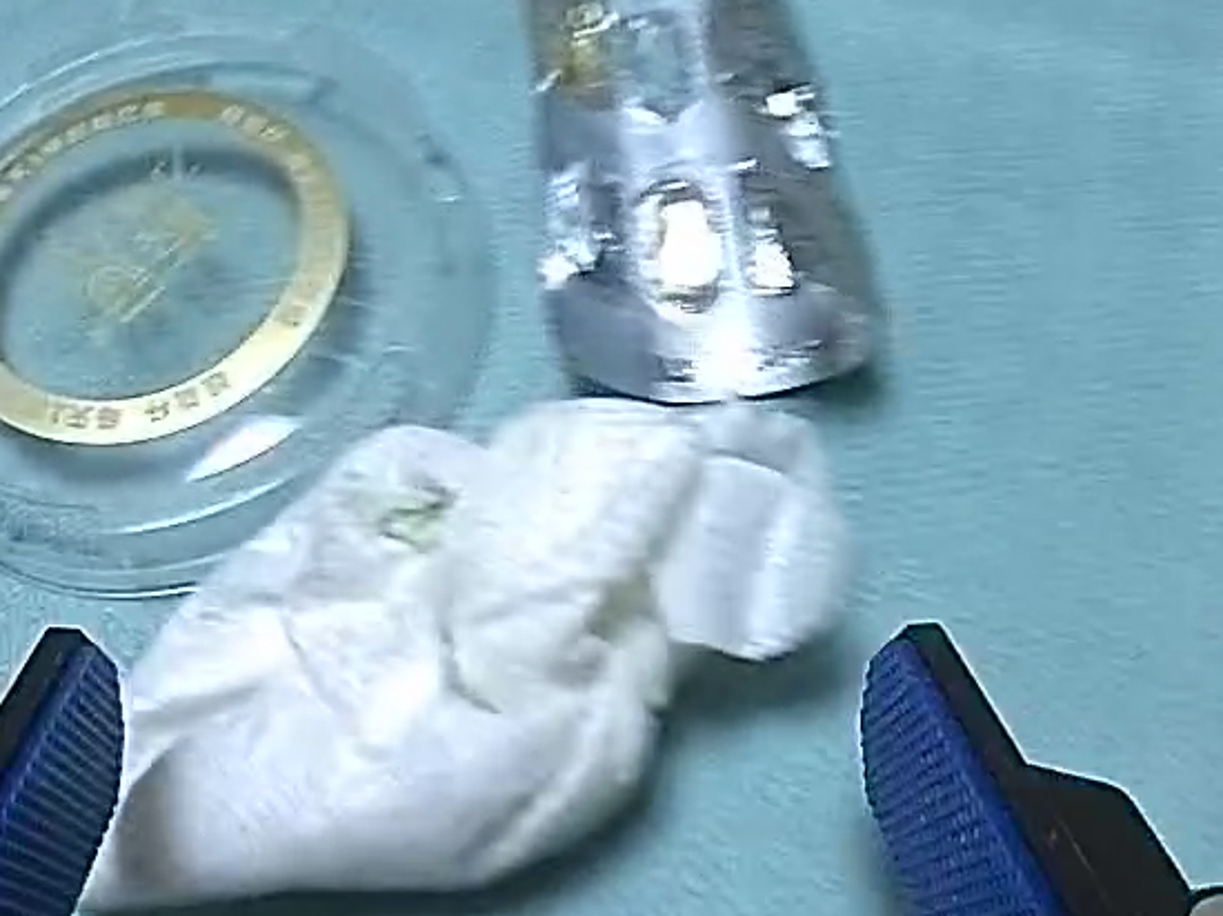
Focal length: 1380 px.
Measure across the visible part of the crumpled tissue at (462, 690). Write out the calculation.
True span ≈ 4.6 cm
Opposite edges: (444, 430), (476, 889)
Apparent span = √((476 - 444)² + (889 - 430)²) = 460 px
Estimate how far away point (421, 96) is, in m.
0.201
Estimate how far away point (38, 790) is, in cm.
9.6
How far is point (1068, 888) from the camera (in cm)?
7.9
